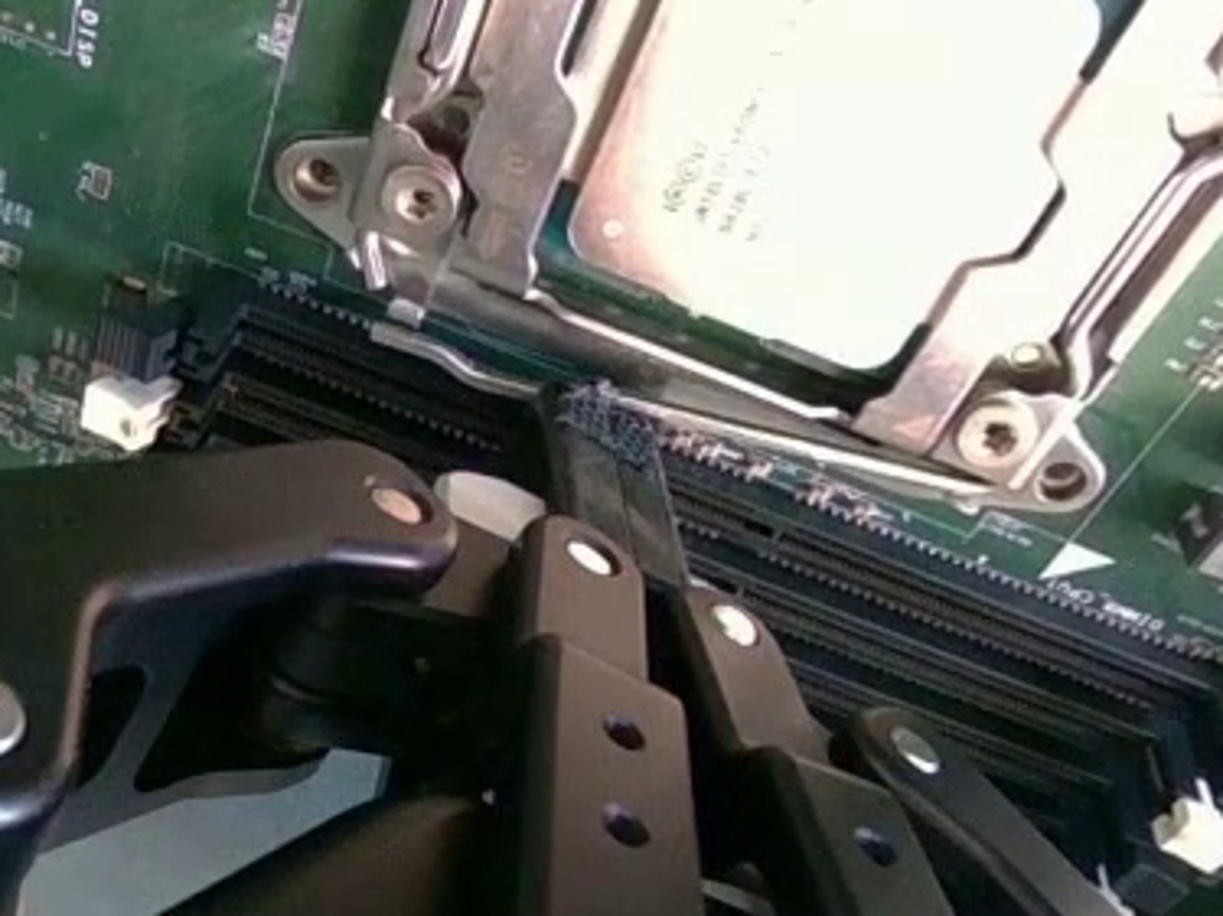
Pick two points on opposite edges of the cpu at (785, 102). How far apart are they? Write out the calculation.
Actual size ≈ 4.3 cm
Opposite edges: (644, 43), (1043, 211)
Apparent size = √((1043 − 644)² + (211 − 43)²) = 433 px
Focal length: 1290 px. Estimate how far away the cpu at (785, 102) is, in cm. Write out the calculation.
Distance = focal length × actual size / apparent size = 1290 × 4.3 / 433 = 12.8 cm
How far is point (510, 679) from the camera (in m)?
0.100
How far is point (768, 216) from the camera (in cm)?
13.2
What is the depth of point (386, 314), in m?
0.156
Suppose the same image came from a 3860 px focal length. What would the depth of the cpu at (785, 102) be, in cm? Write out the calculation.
Distance = focal length × actual size / apparent size = 3860 × 4.3 / 433 = 38.3 cm
